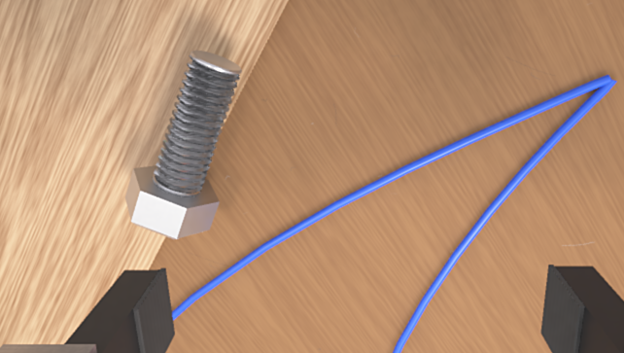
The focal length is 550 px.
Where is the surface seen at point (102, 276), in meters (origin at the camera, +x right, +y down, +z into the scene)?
(-0.096, 0.046, 0.256)

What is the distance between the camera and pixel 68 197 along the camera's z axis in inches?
9.58

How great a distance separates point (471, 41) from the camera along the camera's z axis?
208mm

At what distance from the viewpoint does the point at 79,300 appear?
0.856ft

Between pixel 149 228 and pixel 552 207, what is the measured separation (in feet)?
0.537

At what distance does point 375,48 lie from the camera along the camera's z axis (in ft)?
0.697

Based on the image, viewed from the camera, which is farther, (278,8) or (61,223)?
(61,223)

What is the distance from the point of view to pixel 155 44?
8.56 inches

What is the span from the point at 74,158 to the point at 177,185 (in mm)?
57

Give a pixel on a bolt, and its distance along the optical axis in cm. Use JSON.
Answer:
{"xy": [186, 154], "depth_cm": 20.7}

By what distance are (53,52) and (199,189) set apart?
79mm

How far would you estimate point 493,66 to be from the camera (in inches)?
8.30

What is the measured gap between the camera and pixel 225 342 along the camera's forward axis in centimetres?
26.5

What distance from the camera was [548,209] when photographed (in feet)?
0.749

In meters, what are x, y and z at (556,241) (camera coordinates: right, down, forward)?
(0.105, 0.028, 0.233)

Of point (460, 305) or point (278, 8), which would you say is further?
point (460, 305)

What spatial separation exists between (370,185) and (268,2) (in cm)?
8.3
